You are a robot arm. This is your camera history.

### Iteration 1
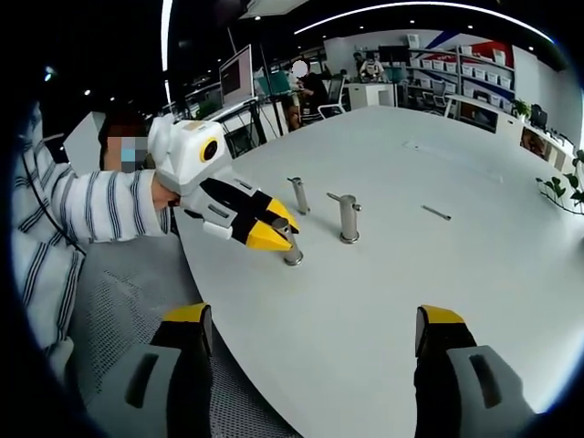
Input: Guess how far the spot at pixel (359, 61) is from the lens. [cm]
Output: Roughly 335.3 cm from the viewpoint.

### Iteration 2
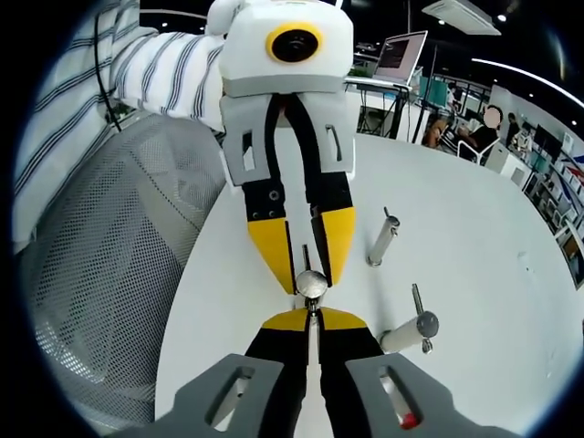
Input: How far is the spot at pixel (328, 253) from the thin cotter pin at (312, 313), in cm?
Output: 3.7 cm
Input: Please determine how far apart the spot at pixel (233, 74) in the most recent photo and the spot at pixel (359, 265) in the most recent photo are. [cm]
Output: Just about 20.2 cm.
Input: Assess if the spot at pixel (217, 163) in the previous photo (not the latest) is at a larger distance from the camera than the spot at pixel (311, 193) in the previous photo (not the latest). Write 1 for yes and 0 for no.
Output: 0
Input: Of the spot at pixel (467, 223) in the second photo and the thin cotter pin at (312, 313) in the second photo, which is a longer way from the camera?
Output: The farther one is the spot at pixel (467, 223) in the second photo.
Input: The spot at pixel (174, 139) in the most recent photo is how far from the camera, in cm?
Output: Maybe 22.7 cm.
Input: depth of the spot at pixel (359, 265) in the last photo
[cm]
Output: About 20.1 cm from the camera.
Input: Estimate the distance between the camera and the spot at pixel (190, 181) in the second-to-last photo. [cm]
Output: Depth: 16.6 cm.
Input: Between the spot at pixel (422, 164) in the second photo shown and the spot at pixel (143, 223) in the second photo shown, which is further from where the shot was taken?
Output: I think the spot at pixel (422, 164) in the second photo shown.
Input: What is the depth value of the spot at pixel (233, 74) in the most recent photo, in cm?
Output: 7.7 cm.
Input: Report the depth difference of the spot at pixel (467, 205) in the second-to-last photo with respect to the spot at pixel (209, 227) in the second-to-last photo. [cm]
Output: It's 6.5 cm farther away.
